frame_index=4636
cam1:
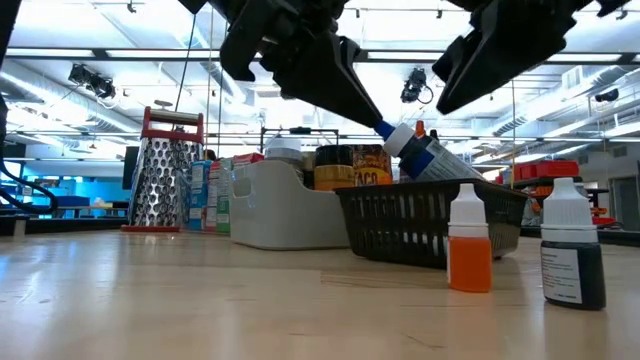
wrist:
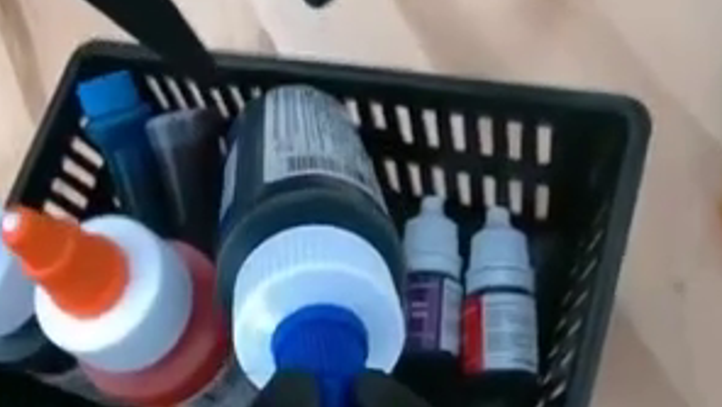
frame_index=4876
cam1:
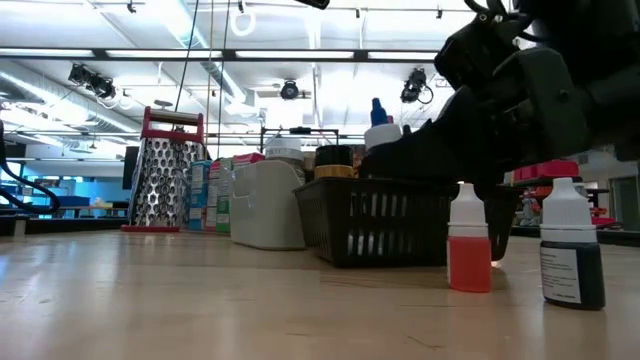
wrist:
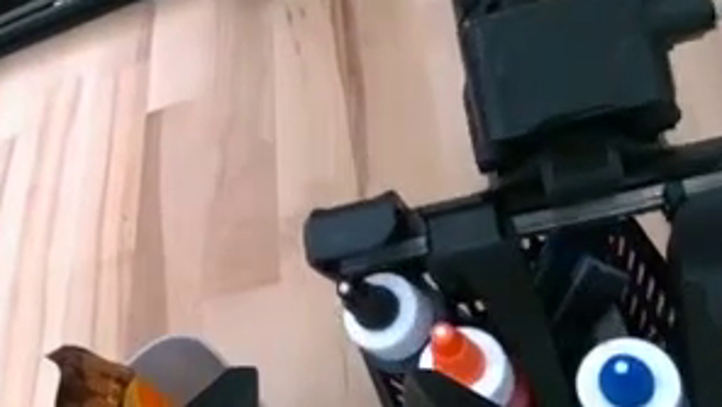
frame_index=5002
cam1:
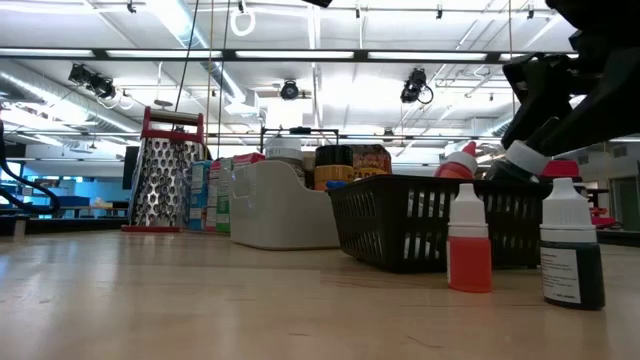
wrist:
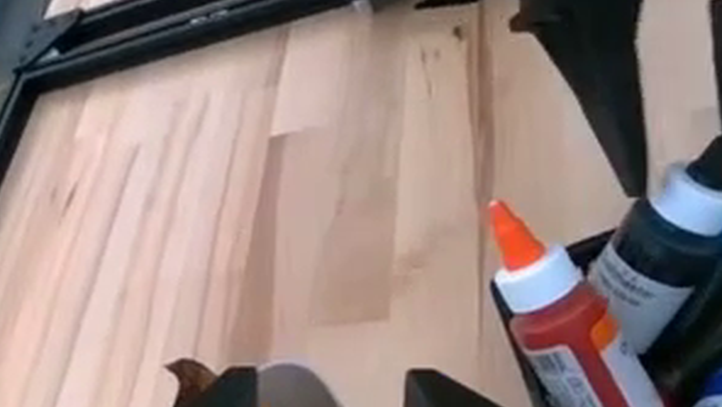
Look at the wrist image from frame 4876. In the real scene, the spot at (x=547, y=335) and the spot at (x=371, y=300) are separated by 56 mm, point to point.
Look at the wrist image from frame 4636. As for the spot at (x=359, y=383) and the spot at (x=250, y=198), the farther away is the spot at (x=250, y=198).
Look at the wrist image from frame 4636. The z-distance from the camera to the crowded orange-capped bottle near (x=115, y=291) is 134 mm.
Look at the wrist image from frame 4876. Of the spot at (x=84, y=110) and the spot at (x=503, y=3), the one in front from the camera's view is the spot at (x=503, y=3).
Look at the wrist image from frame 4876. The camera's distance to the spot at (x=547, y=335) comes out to 251 mm.
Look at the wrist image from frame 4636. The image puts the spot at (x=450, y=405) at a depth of 209 mm.
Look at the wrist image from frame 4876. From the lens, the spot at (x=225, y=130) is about 482 mm away.
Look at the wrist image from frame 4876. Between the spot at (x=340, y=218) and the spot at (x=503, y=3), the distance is 86 mm.
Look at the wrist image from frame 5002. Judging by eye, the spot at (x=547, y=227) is 414 mm from the camera.
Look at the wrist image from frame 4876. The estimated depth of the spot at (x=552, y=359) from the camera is 249 mm.
